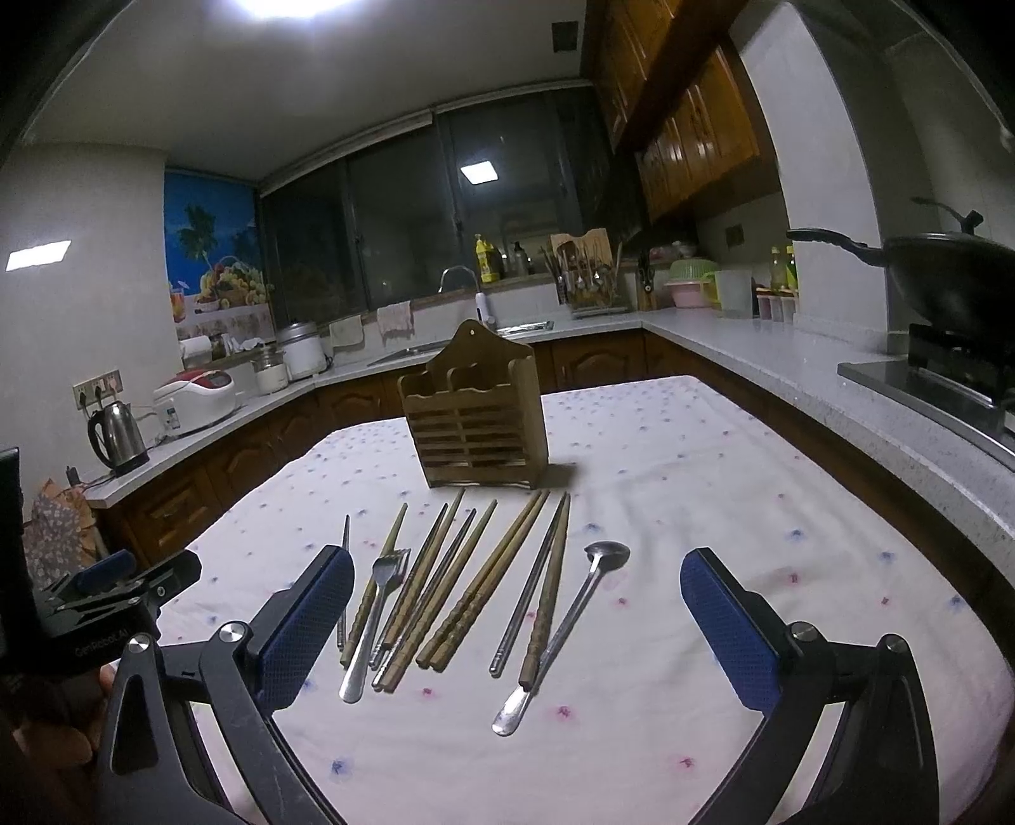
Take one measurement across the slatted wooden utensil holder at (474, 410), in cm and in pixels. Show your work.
True span: about 18.6 cm
Edge pixels: (459, 326), (483, 484)
Span in the image = sqrt((483 - 459)^2 + (484 - 326)^2) = 160 px
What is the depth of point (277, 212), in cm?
195.3
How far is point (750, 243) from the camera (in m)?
1.253
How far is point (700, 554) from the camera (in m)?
0.096
